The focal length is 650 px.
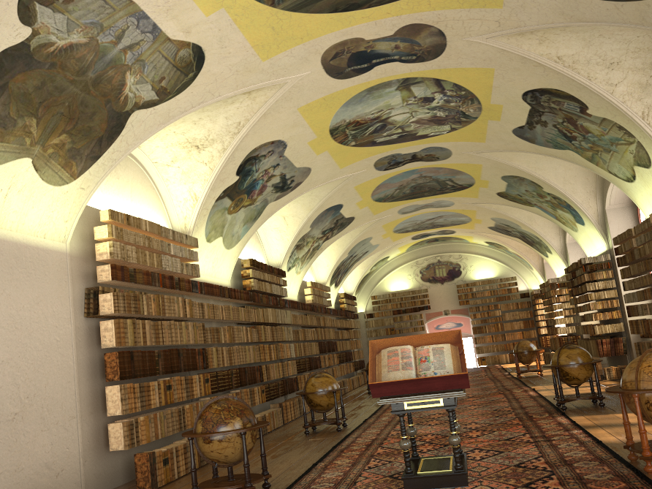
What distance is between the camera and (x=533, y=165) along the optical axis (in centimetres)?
2023

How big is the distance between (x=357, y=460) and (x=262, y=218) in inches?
367

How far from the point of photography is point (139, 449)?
12.2 m

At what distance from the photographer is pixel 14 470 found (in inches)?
341

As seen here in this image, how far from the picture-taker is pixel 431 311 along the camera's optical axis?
128 ft

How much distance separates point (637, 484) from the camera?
24.0ft

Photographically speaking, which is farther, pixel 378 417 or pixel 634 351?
pixel 634 351

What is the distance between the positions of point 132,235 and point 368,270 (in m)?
26.6

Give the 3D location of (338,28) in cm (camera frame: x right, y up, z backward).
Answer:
(22, 382, -1149)

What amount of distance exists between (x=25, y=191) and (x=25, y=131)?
0.97 m

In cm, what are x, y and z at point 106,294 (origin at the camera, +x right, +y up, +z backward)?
(-376, -85, -1098)

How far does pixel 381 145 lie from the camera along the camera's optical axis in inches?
731

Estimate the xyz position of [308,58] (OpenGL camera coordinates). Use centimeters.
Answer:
(-34, 351, -1229)

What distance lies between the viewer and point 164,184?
14.7 metres

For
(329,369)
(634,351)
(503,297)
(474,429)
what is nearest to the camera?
(474,429)

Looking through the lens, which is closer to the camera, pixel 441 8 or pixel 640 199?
pixel 441 8

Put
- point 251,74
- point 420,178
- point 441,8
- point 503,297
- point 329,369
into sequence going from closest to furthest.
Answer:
1. point 441,8
2. point 251,74
3. point 420,178
4. point 329,369
5. point 503,297

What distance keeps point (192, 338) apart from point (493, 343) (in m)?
27.5

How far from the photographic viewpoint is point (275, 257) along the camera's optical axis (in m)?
22.8

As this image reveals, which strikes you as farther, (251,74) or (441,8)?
(251,74)

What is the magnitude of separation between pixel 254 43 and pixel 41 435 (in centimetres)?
710

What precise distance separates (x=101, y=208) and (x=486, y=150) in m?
11.7

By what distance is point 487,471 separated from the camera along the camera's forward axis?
8860mm
